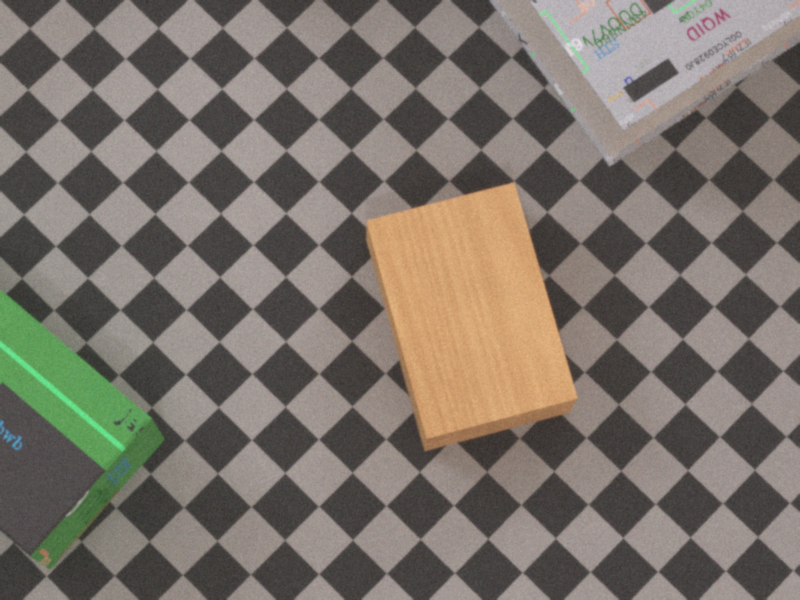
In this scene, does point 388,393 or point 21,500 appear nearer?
point 21,500

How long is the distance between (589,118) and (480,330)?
72 mm

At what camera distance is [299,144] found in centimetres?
59.1

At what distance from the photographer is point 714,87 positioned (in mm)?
594

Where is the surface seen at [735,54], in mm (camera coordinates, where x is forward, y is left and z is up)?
(563, -90, 66)

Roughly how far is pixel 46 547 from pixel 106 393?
0.139ft

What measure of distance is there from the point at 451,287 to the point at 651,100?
0.07 m

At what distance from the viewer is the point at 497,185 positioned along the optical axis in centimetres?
58.9

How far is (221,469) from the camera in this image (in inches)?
22.45

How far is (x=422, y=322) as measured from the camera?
0.56 meters

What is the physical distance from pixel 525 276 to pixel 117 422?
11.5 cm

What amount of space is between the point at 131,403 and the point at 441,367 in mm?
82

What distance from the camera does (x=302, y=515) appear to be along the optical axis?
0.57 meters

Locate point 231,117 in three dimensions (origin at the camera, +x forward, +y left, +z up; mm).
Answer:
(593, 47, 51)

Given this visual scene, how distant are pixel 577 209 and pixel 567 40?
0.05 meters

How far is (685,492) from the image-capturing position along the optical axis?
0.57 metres

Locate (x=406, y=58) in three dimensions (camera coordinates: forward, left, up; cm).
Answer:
(59.7, -0.2, 6.8)

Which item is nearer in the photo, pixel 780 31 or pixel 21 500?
pixel 21 500

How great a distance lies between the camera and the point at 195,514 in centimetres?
56.8

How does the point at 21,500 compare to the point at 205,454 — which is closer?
the point at 21,500

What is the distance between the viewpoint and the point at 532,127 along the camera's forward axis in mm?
593
